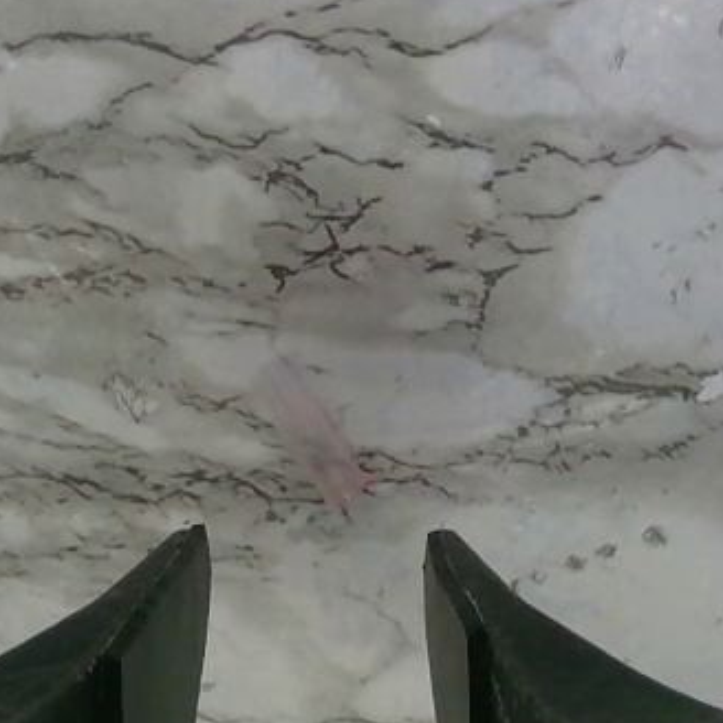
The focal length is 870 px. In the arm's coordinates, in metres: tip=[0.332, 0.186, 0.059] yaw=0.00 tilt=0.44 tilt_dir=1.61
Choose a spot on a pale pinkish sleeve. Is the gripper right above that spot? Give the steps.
Pale pinkish sleeve: pixel (305, 422)
Where the gripper would land: (326, 441)
Gap right in the picture ≈ -0.005 m
Gap up in the picture ≈ 0.005 m
Picture right, in the arm's axes = (cos(yaw), sin(yaw)) = (cos(0.00), sin(0.00)) = (1.000, 0.000)
Picture up, in the arm's axes = (-sin(yaw), cos(yaw)) = (0.000, 1.000)
Move = gap right * picture right + gap up * picture up = -0.005 * (1.000, 0.000) + 0.005 * (0.000, 1.000) = (-0.005, 0.005) m
Goal = tip + move = (0.332, 0.186) + (-0.005, 0.005) = (0.327, 0.191) m
Distance to move = sqrt((-0.005)^2 + 0.005^2) = 0.007 m
Lined up (within 0.02 m)? 0.007 < 0.02, so yes
